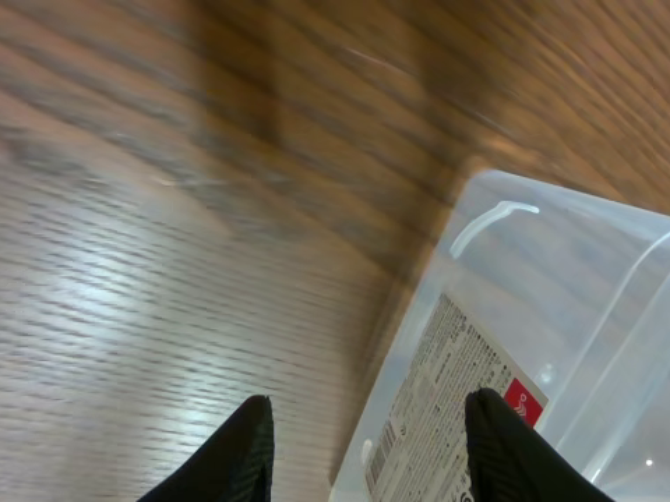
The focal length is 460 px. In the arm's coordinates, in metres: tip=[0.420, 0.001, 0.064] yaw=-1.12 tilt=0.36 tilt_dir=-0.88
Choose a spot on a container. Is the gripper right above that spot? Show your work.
Container: pixel (651, 426)
Spot straight below the gripper: (313, 276)
Offset right in the image ≈ 0.193 m
Offset up in the image ≈ -0.123 m
Image right, in the arm's axes = (cos(yaw), sin(yaw)) = (cos(-1.12), sin(-1.12)) = (0.436, -0.900)
Image up, in the arm's axes = (-sin(yaw), cos(yaw)) = (0.900, 0.436)
Move = offset right · image right + offset up · image up = 0.193 · (0.436, -0.900) + (-0.123) · (0.900, 0.436) = (-0.027, -0.227) m
New position = tip + move = (0.420, 0.001) + (-0.027, -0.227) = (0.393, -0.226) m
Distance to move = √((-0.027)² + (-0.227)²) = 0.229 m
Lined up (within 0.02 m)? 0.229 ≥ 0.02, so no
